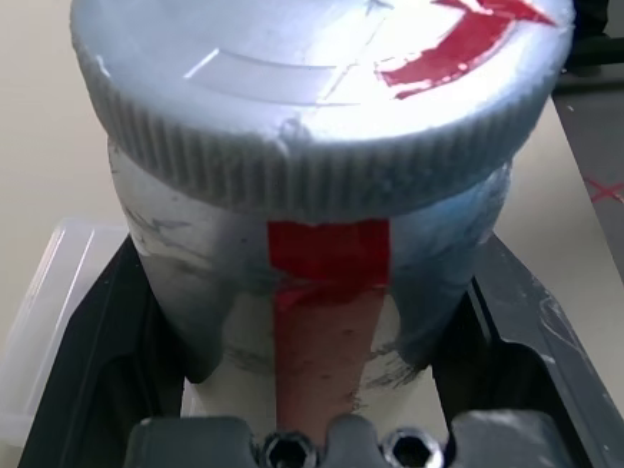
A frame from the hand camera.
Prompt: The spot at [12, 358] is it farther from camera than the spot at [305, 269]? Answer yes or no.
Response: yes

Prompt: Given 10 centimeters, is the spot at [302, 271] nearer the camera than that? Answer yes or no.
Response: yes

Prompt: Give me the range from the camera to the spot at [40, 358]. (in centimetres) Just the number.
Response: 22.9

Prompt: Of the spot at [377, 337] and the spot at [219, 128], which one is farther from the camera?
Response: spot at [377, 337]

Prompt: i need the depth for the spot at [276, 274]
(in centimetres) Just the number.
Response: 6.6

